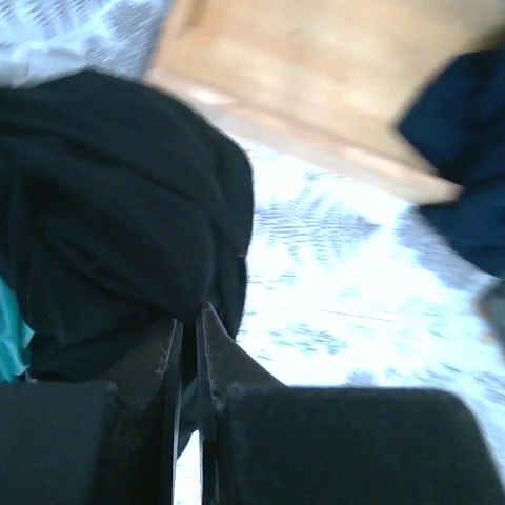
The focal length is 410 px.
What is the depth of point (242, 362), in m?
0.089
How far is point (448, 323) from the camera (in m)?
0.492
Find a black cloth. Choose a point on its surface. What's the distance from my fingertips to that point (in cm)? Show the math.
Where the fingertips would meet: at (185, 309), depth ≈ 14.9 cm
Black cloth: at (468, 123), depth ≈ 47.6 cm
Ahead = object depth - fingertip depth = 47.6 - 14.9 = 32.7 cm
Right of the fingertips ≈ 32.5 cm
Down from the fingertips ≈ -17.7 cm
Straight-line distance = √(ahead² + right² + down²) = √(32.7² + 32.5² + (-17.7)²) = 49.4 cm
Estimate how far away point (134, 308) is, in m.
0.152
